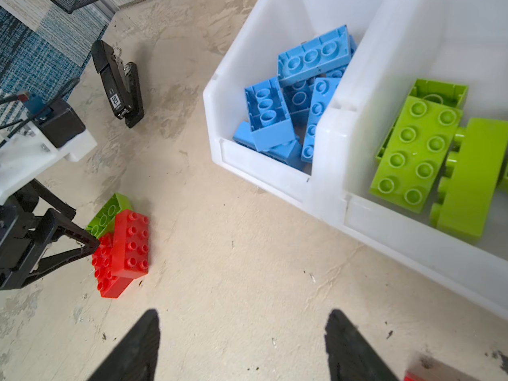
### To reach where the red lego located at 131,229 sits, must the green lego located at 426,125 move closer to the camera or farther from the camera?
Farther

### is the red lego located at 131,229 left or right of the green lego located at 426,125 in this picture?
Left

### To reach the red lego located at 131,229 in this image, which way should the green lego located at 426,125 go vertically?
Down

